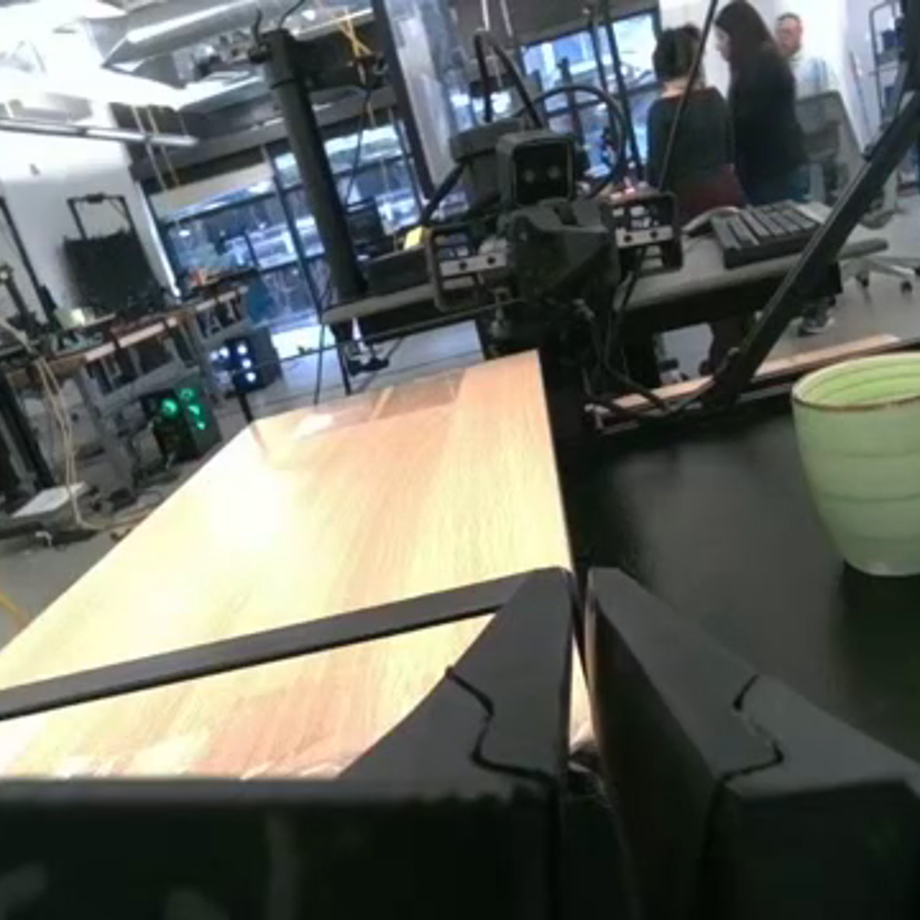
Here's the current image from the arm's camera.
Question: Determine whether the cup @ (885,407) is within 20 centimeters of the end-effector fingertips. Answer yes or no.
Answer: no

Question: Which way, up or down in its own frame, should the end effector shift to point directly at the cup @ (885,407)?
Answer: down

